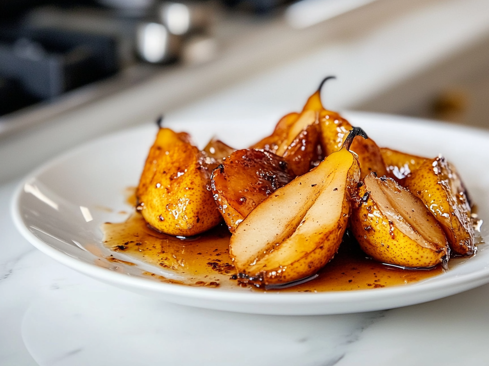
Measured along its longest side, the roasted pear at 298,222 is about 85 mm.
